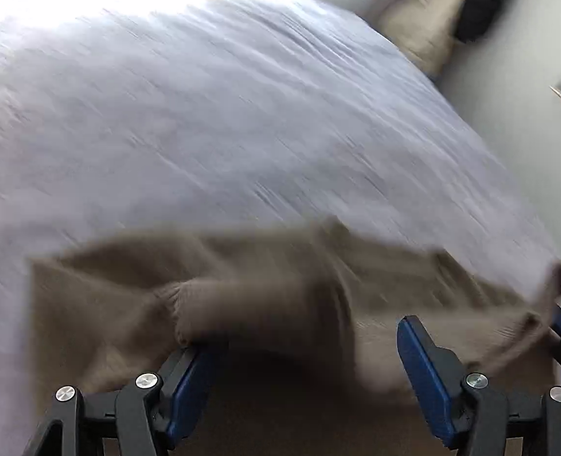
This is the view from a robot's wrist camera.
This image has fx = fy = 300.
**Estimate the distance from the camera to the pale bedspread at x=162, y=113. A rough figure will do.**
25 cm

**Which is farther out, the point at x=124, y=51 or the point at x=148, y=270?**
the point at x=124, y=51

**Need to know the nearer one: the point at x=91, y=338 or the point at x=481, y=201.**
the point at x=91, y=338

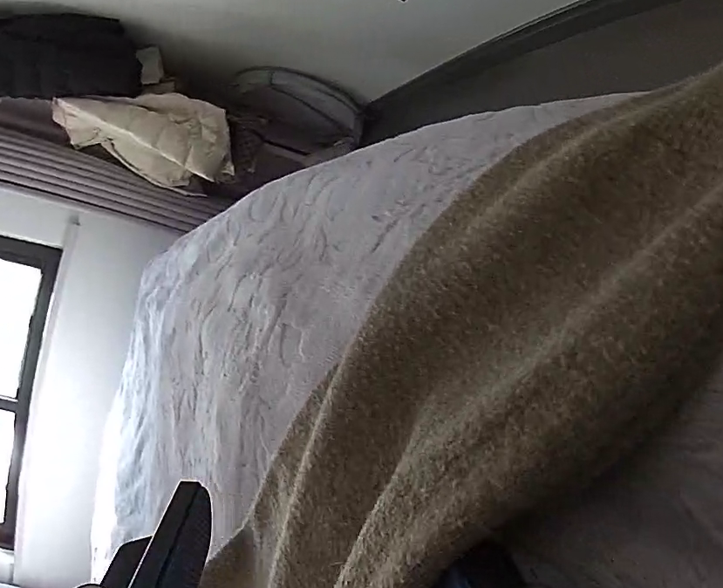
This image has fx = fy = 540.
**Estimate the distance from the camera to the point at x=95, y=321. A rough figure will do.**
189 cm

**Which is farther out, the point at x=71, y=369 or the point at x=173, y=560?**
the point at x=71, y=369

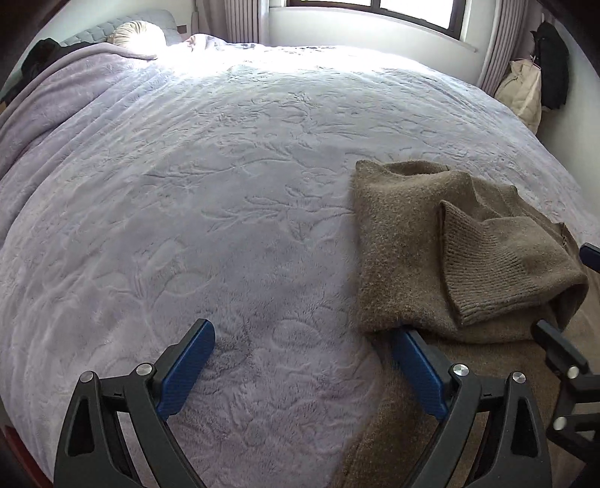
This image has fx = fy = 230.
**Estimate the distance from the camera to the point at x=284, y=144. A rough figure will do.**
22 cm

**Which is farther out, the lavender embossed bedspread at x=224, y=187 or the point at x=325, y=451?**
the lavender embossed bedspread at x=224, y=187

